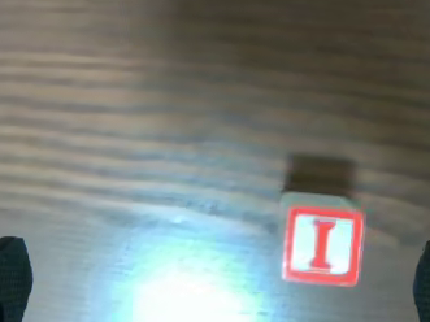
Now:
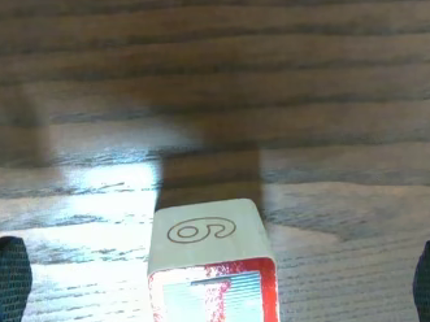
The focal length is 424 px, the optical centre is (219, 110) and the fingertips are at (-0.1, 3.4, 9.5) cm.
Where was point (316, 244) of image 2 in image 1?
[383, 242]
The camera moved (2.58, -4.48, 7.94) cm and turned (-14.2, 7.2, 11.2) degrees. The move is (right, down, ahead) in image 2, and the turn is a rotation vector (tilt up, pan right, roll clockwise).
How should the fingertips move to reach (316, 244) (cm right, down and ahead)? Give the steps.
In image 1: (383, 242)
Lens distortion: small
With the camera's turn undone = (383, 242) rotated by (14.2, -7.2, -11.2) degrees = (331, 104)
Shift in y = 104 - 244 = -140 px
Pixels from centre = 104 - 110 = -6 px
Depth = (focal length * move down - pixels from centre * move ahead) / shift = (424 * (-4.48) - (-6) * 7.94) / (-140) = (-1899.52 - (-47.64)) / (-140) = -1851.88 / (-140) = 13.2 cm
Right of the camera = (x - centre x) * depth / focal length = (316 - 219) * 13.2 / 424 = 3.0 cm
Down from the camera = (y - centre y) * depth / focal length = (244 - 110) * 13.2 / 424 = 4.2 cm
Offset = (right, down, depth) - fingertips = (3.0, 4.2, 13.2) - (-0.1, 3.4, 9.5) = (3.1, 0.8, 3.7) cm
Between the fingers? no
